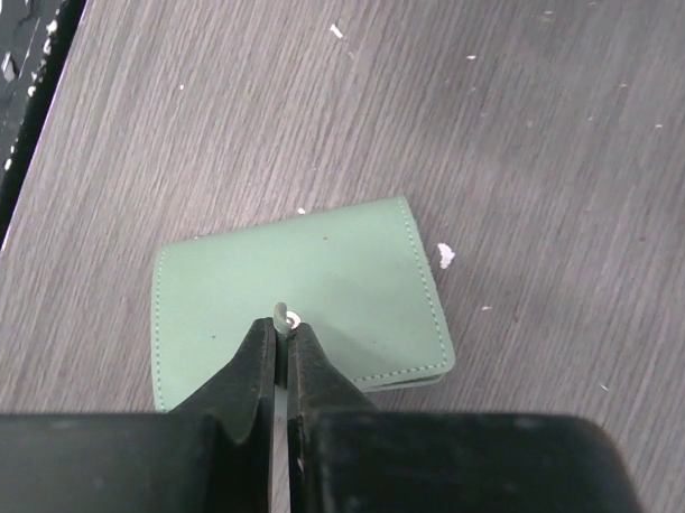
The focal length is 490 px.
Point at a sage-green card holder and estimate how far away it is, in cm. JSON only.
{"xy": [330, 262], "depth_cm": 17.6}
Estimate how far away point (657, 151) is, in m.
0.191
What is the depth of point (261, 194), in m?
0.211
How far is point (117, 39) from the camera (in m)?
0.219
